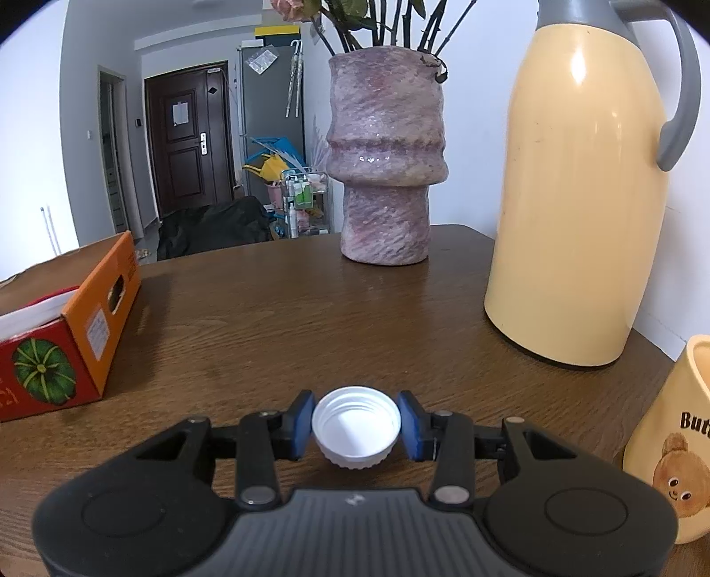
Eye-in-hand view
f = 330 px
The real-world distance between the white cap at pixel (356,426) and pixel (377,76) is approximately 0.30 metres.
Between pixel (560,294) and the white cap at pixel (356,426), the object deeper in the scene is pixel (560,294).
Looking through the camera, pixel (350,397) is about 0.14 metres away.
The distance from pixel (227,166) to pixel (116,191) is 1.63 metres.
